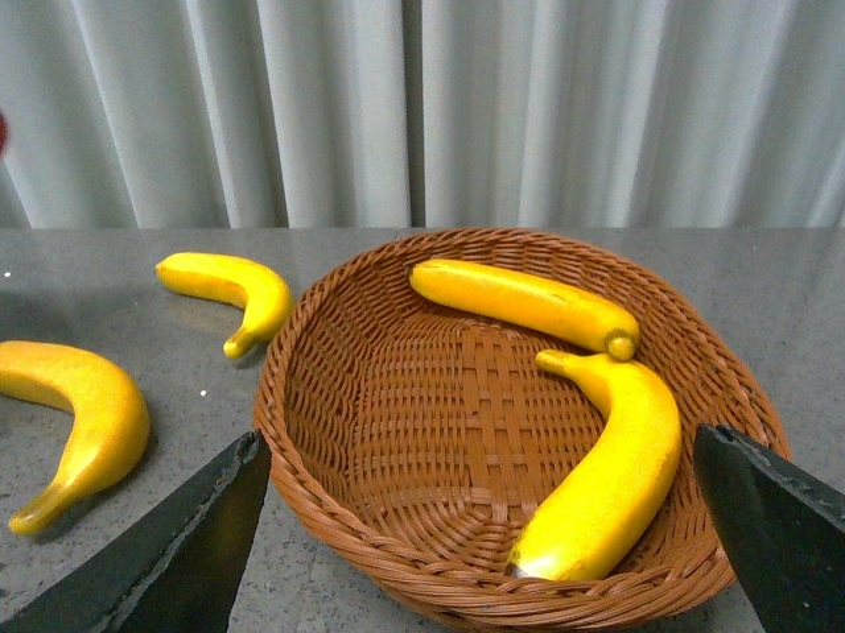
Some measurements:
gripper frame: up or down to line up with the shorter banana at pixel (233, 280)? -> It's down.
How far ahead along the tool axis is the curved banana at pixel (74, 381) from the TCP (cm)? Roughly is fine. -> 18cm ahead.
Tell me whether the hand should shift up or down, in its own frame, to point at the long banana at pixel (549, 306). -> Move the gripper down.
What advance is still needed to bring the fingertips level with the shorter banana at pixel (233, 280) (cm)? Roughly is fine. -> Roughly 34cm.
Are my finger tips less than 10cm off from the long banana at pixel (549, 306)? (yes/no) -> no
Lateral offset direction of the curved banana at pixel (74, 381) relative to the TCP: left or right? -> Left, no doubt.
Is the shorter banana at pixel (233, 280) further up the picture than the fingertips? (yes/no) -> Yes.
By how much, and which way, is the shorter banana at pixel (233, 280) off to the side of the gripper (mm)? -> Maybe 174mm left.
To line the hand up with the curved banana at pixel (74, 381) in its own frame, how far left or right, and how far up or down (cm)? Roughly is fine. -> Move 22cm left and 12cm down.
